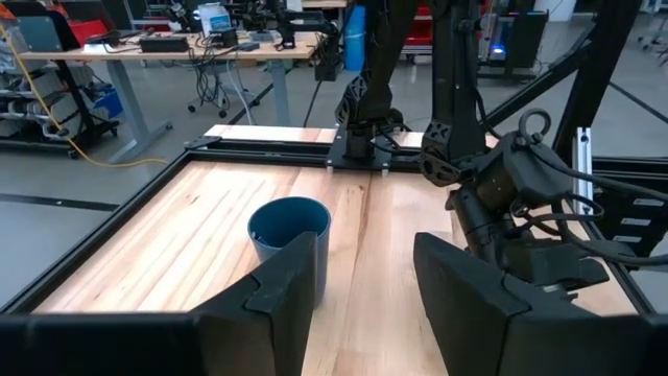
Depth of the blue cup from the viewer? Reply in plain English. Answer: The depth is 0.401 meters.
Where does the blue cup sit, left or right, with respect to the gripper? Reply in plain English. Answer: Pretty sure it's left.
